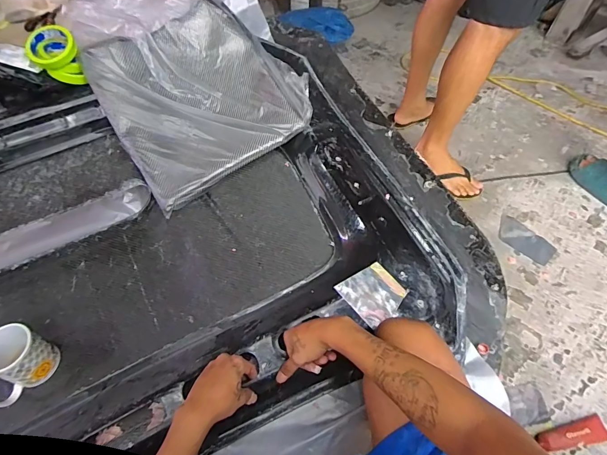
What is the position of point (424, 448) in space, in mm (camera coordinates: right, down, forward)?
(153, 282, 473)

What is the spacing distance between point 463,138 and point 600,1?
0.933m

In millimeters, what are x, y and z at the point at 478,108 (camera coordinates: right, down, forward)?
(696, -480, 1481)

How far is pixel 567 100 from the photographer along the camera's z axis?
1.495m

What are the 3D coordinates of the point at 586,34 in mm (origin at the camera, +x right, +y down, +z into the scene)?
(1341, -918, 1781)

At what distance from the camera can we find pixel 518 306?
992 millimetres

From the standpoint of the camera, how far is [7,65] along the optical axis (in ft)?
2.316

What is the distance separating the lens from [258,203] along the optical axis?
0.792 meters

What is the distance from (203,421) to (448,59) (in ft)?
3.434

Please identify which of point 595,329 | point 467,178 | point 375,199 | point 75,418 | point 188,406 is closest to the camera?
point 188,406

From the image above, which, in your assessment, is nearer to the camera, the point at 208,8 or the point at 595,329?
the point at 208,8

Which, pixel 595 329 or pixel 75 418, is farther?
pixel 595 329

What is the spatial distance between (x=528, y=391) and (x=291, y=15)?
170.4 centimetres

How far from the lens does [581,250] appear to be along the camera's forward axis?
1089 mm

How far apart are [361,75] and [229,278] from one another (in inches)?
50.07

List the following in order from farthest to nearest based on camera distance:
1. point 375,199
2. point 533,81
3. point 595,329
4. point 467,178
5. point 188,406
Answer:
1. point 533,81
2. point 467,178
3. point 595,329
4. point 375,199
5. point 188,406

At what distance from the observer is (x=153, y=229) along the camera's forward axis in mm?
789

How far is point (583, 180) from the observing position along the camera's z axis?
4.055 ft

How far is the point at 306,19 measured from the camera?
5.344 feet

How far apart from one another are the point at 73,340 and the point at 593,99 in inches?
75.92

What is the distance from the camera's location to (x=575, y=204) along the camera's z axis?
1.187 m

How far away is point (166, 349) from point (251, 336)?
0.161 m
